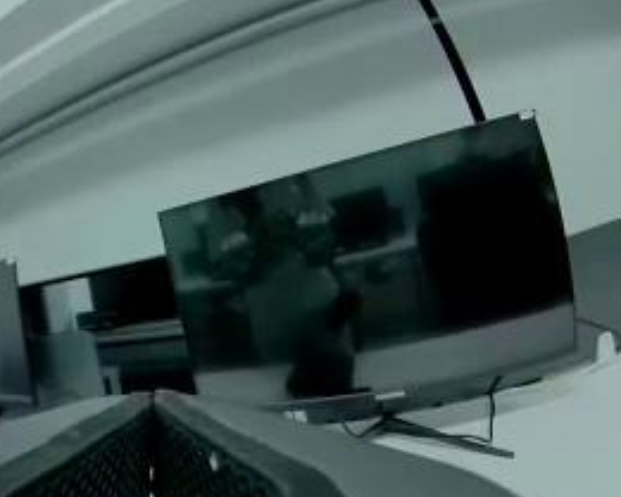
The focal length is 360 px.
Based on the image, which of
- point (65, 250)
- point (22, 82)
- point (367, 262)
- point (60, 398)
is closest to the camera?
point (367, 262)

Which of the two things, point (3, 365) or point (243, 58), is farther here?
point (243, 58)

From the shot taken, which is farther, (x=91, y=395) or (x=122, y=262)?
(x=122, y=262)

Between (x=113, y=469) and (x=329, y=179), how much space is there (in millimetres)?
500

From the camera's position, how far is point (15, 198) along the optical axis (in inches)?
38.90

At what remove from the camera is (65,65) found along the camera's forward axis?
0.78 metres

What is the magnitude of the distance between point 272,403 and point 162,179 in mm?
712

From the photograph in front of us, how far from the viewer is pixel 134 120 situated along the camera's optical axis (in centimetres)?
97.4

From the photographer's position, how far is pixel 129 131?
3.197 feet

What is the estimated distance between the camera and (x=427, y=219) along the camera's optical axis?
1.778ft

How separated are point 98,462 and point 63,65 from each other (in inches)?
43.91

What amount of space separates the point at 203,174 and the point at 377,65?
56.3cm

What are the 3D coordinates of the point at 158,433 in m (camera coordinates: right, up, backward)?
(-0.040, -0.056, -0.094)

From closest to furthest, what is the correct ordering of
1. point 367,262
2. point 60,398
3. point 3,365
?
point 367,262 → point 3,365 → point 60,398

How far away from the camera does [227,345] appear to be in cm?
55.7

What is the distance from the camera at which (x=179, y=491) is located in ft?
0.28

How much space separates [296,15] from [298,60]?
130 mm

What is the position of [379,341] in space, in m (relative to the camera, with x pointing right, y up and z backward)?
(0.103, -0.133, -0.551)

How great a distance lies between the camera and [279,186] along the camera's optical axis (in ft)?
1.78

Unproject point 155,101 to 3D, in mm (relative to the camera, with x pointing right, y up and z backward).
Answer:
(-442, 458, -971)

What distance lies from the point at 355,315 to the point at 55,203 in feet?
3.37

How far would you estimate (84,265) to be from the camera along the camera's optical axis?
98.2 cm

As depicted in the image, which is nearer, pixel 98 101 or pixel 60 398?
pixel 60 398
